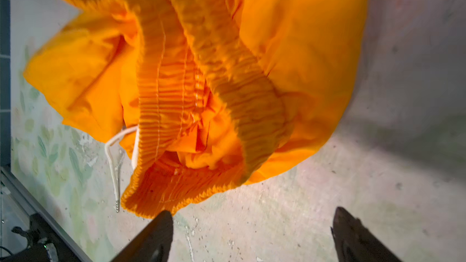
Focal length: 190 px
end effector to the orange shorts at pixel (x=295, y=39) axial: 0.065 m.
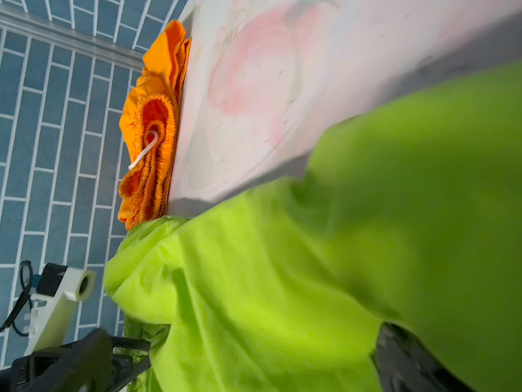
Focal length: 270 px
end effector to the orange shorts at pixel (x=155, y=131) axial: 0.320 m.
